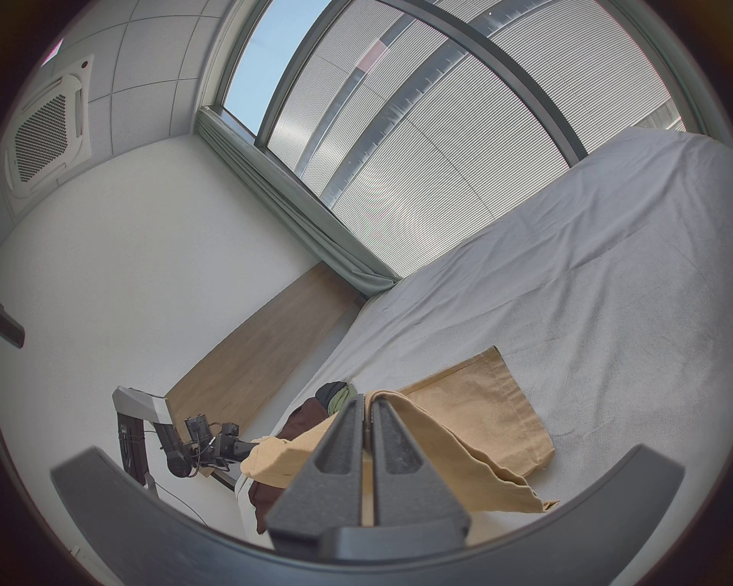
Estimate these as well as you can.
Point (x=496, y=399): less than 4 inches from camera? no
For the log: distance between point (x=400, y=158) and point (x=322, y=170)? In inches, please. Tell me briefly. roughly 22.0 inches
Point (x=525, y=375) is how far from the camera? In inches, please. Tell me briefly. It's roughly 9.3 inches from the lens.
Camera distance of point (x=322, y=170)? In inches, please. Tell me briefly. Depth: 48.5 inches.
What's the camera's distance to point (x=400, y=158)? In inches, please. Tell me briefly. 39.0 inches.
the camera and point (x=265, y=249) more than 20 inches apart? yes
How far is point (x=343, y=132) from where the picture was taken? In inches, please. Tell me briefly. Looks like 40.7 inches.
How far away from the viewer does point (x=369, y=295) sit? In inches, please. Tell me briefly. It's 57.4 inches away.
